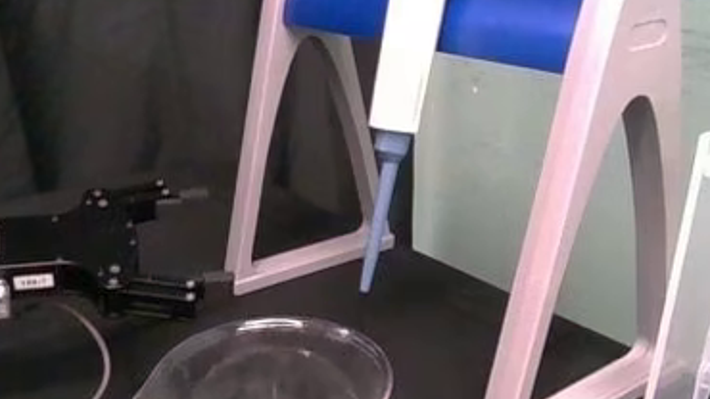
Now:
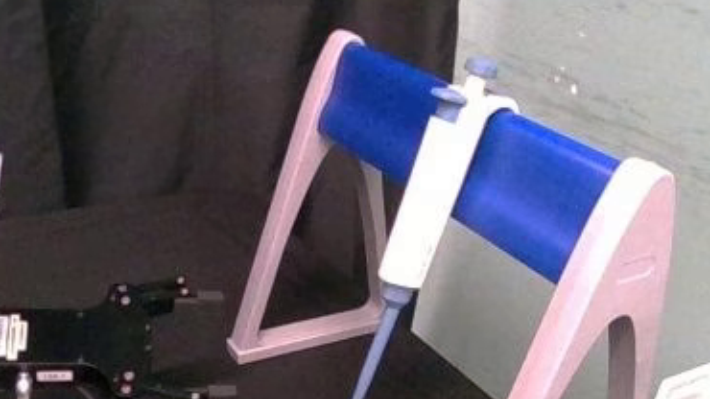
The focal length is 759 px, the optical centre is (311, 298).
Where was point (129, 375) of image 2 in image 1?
[115, 268]
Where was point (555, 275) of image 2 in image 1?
[560, 61]
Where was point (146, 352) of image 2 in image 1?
[131, 246]
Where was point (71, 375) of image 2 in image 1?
[52, 279]
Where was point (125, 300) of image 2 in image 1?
[102, 202]
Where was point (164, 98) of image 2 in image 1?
[124, 68]
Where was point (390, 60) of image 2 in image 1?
out of view
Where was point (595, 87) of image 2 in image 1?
out of view
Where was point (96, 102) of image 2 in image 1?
[55, 78]
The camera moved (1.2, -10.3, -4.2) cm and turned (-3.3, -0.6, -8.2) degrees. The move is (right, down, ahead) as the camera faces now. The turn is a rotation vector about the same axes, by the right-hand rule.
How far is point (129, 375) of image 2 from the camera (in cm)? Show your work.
In image 1: (115, 268)
Lens distortion: small
Corrected for the turn = (115, 268) rotated by (3.3, 0.6, 8.2) degrees = (132, 197)
Parallax in y = 197 - 375 = -178 px
Pixels from centre = 197 - 298 = -101 px
Depth = (focal length · move down - pixels from centre · move ahead) / parallax = (759 · (-10.3) - (-101) · (-4.2)) / (-178) = (-7817.7 - 424.2) / (-178) = -8241.9 / (-178) = 46.3 cm
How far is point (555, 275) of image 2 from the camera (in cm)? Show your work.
In image 1: (560, 61)
Lens distortion: small
Corrected for the turn = (560, 61) rotated by (3.3, 0.6, 8.2) degrees = (609, 51)
Parallax in y = 51 - 275 = -224 px
Pixels from centre = 51 - 298 = -247 px
Depth = (focal length · move down - pixels from centre · move ahead) / parallax = (759 · (-10.3) - (-247) · (-4.2)) / (-224) = (-7817.7 - 1037.4) / (-224) = -8855.1 / (-224) = 39.5 cm
